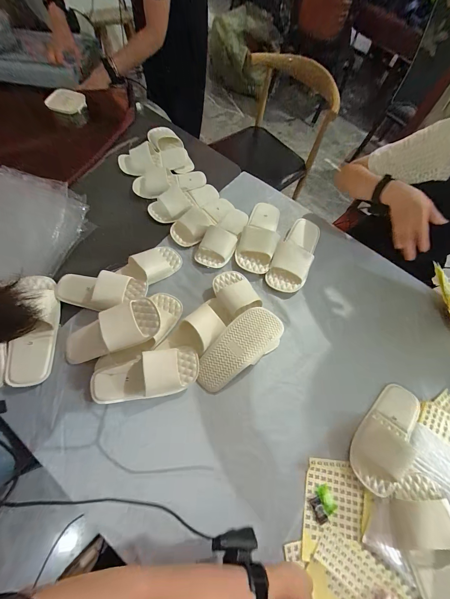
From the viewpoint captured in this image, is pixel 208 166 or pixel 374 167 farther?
pixel 208 166

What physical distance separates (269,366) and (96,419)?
15.85 inches

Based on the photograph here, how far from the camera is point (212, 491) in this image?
474mm

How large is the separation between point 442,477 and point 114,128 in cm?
132.2

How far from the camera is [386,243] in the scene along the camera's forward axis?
82.6 cm

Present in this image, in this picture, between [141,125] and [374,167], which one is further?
[141,125]

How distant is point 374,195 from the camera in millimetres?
594

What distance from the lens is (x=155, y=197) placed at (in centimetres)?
72.6

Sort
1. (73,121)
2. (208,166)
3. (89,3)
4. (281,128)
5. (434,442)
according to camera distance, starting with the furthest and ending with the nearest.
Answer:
(281,128), (89,3), (208,166), (73,121), (434,442)

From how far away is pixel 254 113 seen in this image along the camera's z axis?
1.699 m

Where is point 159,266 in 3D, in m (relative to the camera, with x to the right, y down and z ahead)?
(-0.178, -0.091, 0.641)

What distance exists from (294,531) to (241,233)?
2.276 ft

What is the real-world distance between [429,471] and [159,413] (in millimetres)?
579

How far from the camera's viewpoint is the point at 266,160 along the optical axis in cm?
129.7

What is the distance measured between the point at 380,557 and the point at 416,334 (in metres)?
0.474

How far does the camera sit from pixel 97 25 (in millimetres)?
1365

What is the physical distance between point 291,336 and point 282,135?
181.9 cm

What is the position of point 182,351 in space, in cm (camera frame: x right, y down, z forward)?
(-10.1, 12.2, 55.2)

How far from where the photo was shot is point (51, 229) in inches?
25.68

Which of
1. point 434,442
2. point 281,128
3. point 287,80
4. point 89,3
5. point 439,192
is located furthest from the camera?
point 281,128

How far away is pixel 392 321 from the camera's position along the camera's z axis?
61.7cm

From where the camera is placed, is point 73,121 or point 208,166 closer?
point 73,121

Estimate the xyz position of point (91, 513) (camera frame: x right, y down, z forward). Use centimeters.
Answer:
(-23.8, 38.3, 42.1)
